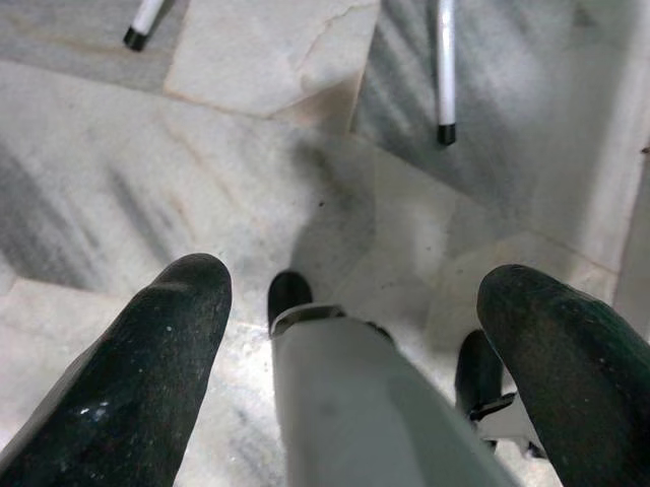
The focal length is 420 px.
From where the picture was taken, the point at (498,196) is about 660 mm away.
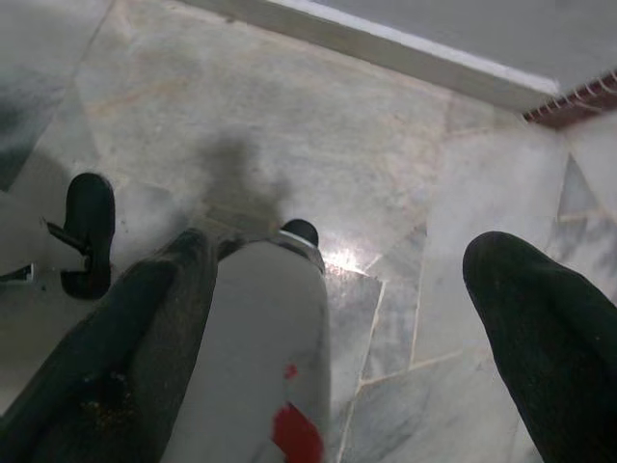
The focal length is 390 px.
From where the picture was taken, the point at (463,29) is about 488 mm away.
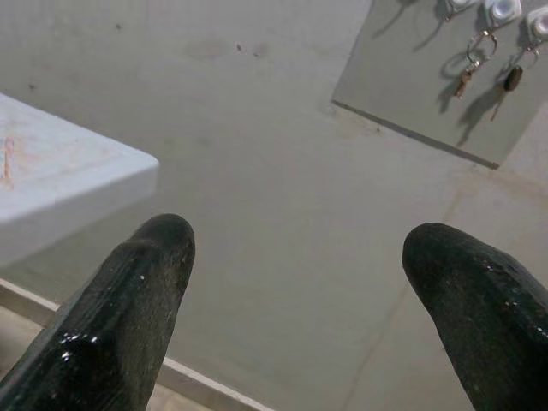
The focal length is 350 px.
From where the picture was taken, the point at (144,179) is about 460 mm away.
